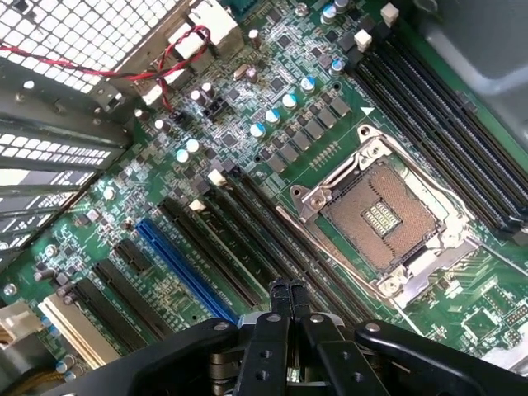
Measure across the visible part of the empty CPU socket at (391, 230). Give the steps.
Physical size ≈ 8.6 cm
Opposite edges: (332, 167), (431, 273)
Apparent size = √((431 - 332)² + (273 - 167)²) = 145 px
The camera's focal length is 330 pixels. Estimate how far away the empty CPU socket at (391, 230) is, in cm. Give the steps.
Distance from the camera = focal length · physical size / apparent size = 330 · 8.6 / 145 = 19.6 cm
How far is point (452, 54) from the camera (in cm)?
18.9
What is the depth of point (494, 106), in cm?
18.9
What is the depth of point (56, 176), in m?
0.18
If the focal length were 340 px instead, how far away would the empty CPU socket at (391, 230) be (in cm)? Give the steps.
Distance from the camera = focal length · physical size / apparent size = 340 · 8.6 / 145 = 20.2 cm
